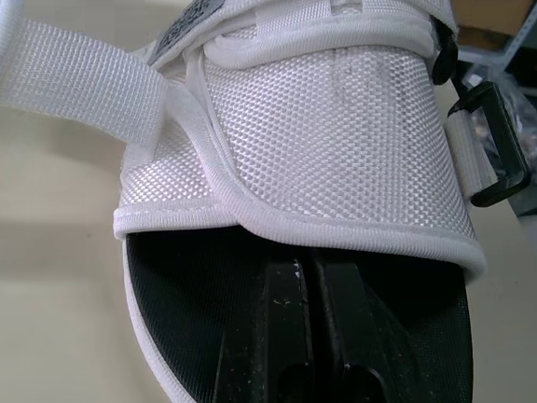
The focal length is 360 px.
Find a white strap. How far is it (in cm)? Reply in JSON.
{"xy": [61, 74], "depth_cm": 8.8}
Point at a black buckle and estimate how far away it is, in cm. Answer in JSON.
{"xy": [486, 97], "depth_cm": 10.1}
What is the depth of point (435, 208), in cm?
8.9
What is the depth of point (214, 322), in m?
0.10
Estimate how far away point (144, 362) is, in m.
0.10
